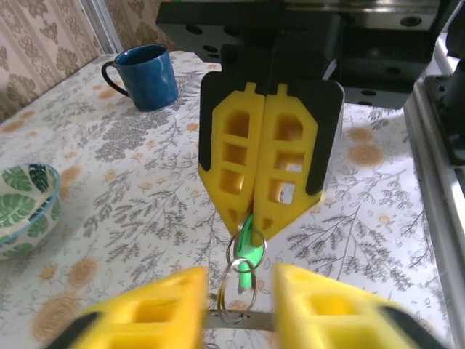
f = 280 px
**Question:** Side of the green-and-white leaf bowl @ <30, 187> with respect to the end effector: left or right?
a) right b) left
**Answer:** b)

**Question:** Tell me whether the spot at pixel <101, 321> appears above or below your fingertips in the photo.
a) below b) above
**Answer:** a)

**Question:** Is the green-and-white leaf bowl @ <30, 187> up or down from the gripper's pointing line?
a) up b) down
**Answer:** b)

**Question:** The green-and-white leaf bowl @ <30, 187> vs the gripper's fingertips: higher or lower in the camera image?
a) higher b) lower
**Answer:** a)

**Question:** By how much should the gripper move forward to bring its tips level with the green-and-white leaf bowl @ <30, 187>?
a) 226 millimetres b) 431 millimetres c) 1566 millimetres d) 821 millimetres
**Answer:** a)

